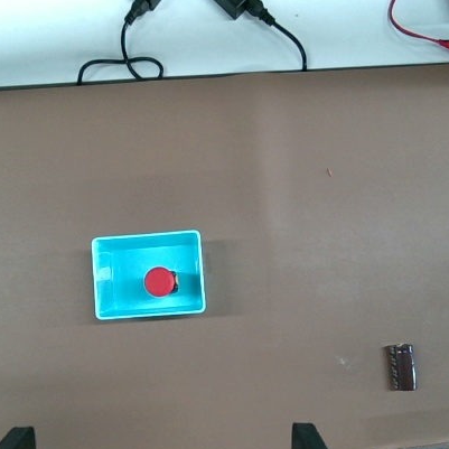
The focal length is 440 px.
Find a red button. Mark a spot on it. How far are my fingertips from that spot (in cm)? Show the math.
Where the fingertips would meet: pixel (166, 435), depth ≈ 16.4 cm
Red button: pixel (159, 280), depth ≈ 55.6 cm
Forward = object depth − fingertip depth = 55.6 − 16.4 = 39.2 cm
Right of the fingertips ≈ -3.3 cm
Down from the fingertips ≈ -5.1 cm
Distance = √(forward² + right² + down²) = √(39.2² + (-3.3)² + (-5.1)²) = 39.7 cm
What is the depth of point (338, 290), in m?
0.626
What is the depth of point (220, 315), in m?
0.629
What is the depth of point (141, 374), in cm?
62.7
